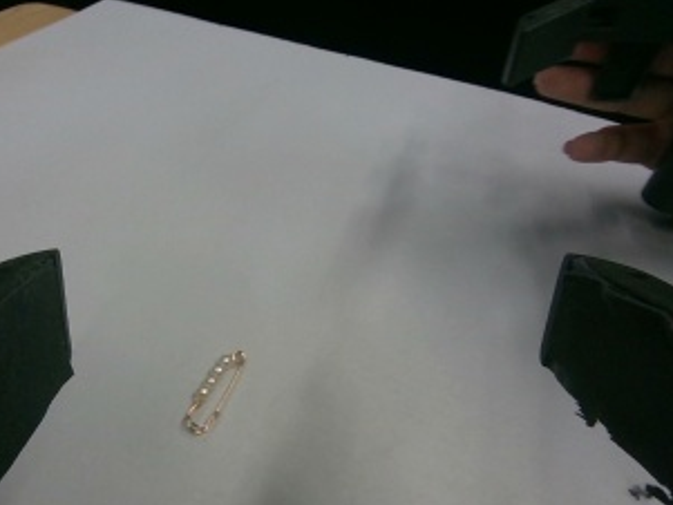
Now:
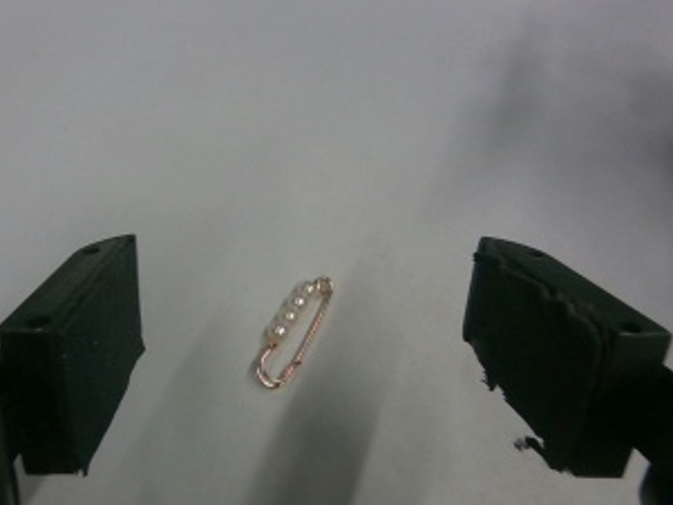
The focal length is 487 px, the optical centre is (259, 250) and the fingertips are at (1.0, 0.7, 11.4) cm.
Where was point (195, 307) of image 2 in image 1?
[127, 372]
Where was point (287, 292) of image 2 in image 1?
[210, 365]
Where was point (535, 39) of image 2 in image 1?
[413, 153]
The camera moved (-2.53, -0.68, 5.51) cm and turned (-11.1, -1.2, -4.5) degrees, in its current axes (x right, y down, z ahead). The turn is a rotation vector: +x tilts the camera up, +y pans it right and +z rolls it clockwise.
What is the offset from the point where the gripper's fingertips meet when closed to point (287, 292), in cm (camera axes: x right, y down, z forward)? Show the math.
Same point in image 1: (210, 365)
Lens distortion: small
With the camera's turn undone = (210, 365) rotated by (11.1, 1.2, 4.5) degrees = (216, 265)
Shift in x = 216 − 287 = -71 px
Pixels from centre = 216 − 259 = -43 px
Depth = (focal length × move right − pixels from centre × move ahead) ÷ shift = (487 × (-2.53) − (-43) × 5.51) ÷ (-71) = (-1232.11 − (-236.93)) ÷ (-71) = -995.18 ÷ (-71) = 14.0 cm
Right of the camera = (x − centre x) × depth ÷ focal length = (287 − 259) × 14.0 ÷ 487 = 0.8 cm
Down from the camera = (y − centre y) × depth ÷ focal length = (292 − 250) × 14.0 ÷ 487 = 1.2 cm
Offset = (right, down, depth) − fingertips = (0.8, 1.2, 14.0) − (1.0, 0.7, 11.4) = (-0.2, 0.5, 2.6) cm
Is that point where the fingertips would close? no
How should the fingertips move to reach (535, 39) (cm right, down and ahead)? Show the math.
Same point in image 1: (413, 153)
Lens distortion: small
With the camera's turn undone = (413, 153) rotated by (11.1, 1.2, 4.5) degrees = (445, 63)
Shift in x = 445 − 535 = -90 px
Pixels from centre = 445 − 259 = 186 px
Depth = (focal length × move right − pixels from centre × move ahead) ÷ shift = (487 × (-2.53) − 186 × 5.51) ÷ (-90) = (-1232.11 − 1024.86) ÷ (-90) = -2256.97 ÷ (-90) = 25.1 cm
Right of the camera ≈ 14.4 cm
Down from the camera ≈ -11.0 cm
Offset = (right, down, depth) − fingertips = (14.4, -11.0, 25.1) − (1.0, 0.7, 11.4) = (13.4, -11.7, 13.7) cm
Is that point where the fingertips would close? no
